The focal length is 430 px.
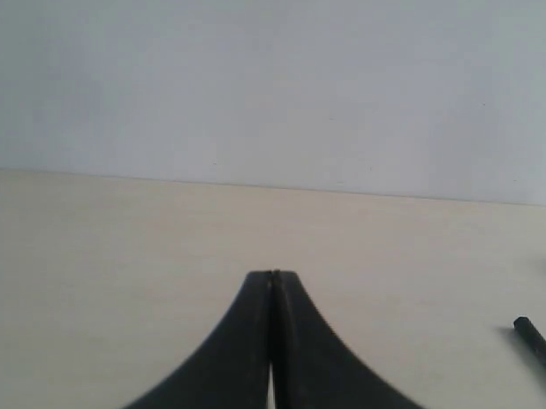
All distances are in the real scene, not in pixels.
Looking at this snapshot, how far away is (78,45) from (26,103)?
0.403 ft

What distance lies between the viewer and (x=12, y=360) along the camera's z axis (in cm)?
36.1

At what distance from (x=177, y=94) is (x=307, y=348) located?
1.938 feet

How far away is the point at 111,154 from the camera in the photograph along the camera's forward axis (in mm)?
669

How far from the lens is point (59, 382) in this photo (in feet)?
1.137

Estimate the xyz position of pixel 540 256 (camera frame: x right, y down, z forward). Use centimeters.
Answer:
(35.6, 6.9, 59.0)

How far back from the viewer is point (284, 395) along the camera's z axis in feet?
0.266

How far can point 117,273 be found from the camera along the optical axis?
1.556 feet

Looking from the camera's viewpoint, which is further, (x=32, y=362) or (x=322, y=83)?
(x=322, y=83)

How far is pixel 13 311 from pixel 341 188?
0.481 m

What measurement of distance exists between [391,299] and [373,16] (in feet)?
1.199

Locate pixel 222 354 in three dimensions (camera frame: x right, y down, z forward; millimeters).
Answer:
(-9, 26, 77)

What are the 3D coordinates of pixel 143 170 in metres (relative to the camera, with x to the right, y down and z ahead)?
(-0.204, -0.053, 0.685)

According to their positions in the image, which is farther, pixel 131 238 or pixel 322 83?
pixel 322 83

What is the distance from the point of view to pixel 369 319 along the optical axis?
44.5 cm

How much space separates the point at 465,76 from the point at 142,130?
47.5 centimetres

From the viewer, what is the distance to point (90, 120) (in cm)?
64.1

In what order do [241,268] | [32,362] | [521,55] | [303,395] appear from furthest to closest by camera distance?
[521,55], [241,268], [32,362], [303,395]

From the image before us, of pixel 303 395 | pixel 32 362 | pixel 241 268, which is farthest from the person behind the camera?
pixel 241 268

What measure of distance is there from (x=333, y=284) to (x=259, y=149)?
10.43 inches

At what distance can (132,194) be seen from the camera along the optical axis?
2.110ft

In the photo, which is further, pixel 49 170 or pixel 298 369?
pixel 49 170

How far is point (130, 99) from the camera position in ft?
2.047
